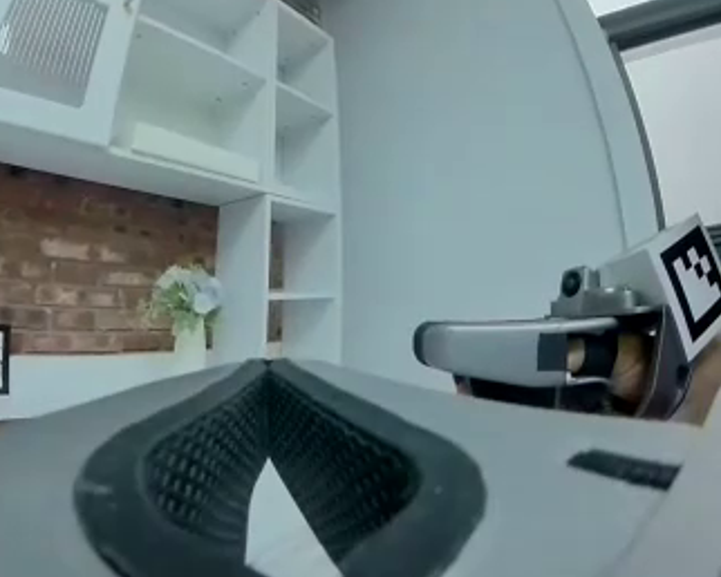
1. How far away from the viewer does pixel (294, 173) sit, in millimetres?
1107 millimetres.
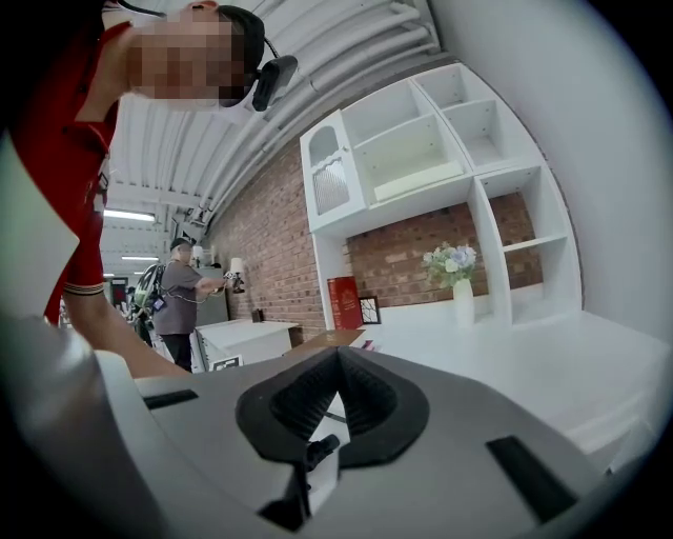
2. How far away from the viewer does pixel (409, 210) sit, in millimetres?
652 millimetres.
